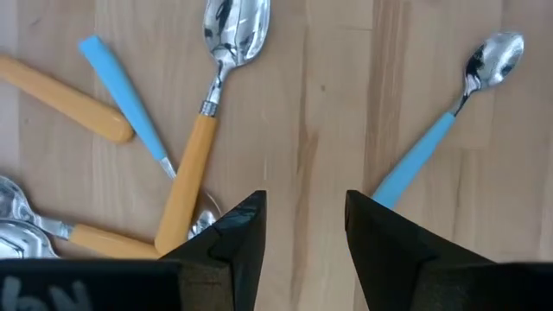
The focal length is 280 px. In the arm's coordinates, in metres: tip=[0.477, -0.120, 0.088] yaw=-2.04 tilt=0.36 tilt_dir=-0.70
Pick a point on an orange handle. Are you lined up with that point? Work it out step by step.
Orange handle: at (98, 117)
Where the gripper would land: (283, 185)
Gap right in the image ≈ -0.122 m
Gap up in the image ≈ 0.047 m
Image right, in the arm's axes = (cos(yaw), sin(yaw)) = (cos(-2.04), sin(-2.04)) = (-0.452, -0.892)
Image up, in the arm's axes = (-sin(yaw), cos(yaw)) = (0.892, -0.452)
Move = gap right × image right + gap up × image up = -0.122 × (-0.452, -0.892) + 0.047 × (0.892, -0.452) = (0.097, 0.088) m
Goal = tip + move = (0.477, -0.120) + (0.097, 0.088) = (0.574, -0.032) m
Length of the move = √(0.097² + 0.088²) = 0.131 m
Lined up (within 0.02 m)? 0.131 ≥ 0.02, so no
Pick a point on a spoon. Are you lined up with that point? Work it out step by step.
Spoon: at (494, 60)
Where the gripper would land: (283, 185)
Gap right in the image ≈ 0.142 m
Gap up in the image ≈ 0.085 m
Image right, in the arm's axes = (cos(yaw), sin(yaw)) = (cos(-2.04), sin(-2.04)) = (-0.452, -0.892)
Image up, in the arm's axes = (-sin(yaw), cos(yaw)) = (0.892, -0.452)
Move = gap right × image right + gap up × image up = 0.142 × (-0.452, -0.892) + 0.085 × (0.892, -0.452) = (0.012, -0.165) m
Goal = tip + move = (0.477, -0.120) + (0.012, -0.165) = (0.489, -0.285) m
Length of the move = √(0.012² + (-0.165)²) = 0.165 m
Lined up (within 0.02 m)? 0.165 ≥ 0.02, so no
